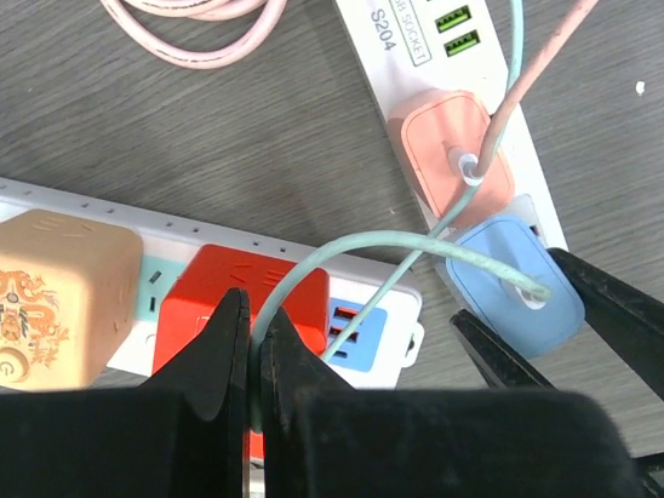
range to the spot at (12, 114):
23.9 cm
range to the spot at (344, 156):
24.6 cm
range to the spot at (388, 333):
24.3 cm
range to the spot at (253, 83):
23.5 cm
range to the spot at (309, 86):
23.6 cm
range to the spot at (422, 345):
27.8 cm
